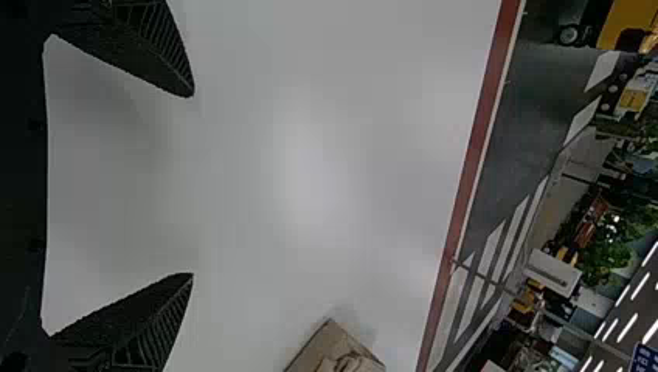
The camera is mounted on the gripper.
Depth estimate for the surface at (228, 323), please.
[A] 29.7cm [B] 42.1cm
A
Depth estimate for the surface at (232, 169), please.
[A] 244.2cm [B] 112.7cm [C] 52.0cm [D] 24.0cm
D
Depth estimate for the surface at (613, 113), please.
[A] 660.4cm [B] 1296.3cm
A
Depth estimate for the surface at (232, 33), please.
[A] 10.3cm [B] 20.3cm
B
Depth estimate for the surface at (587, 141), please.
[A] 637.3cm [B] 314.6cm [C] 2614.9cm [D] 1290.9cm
A
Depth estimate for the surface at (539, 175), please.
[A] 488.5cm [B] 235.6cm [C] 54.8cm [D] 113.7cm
A
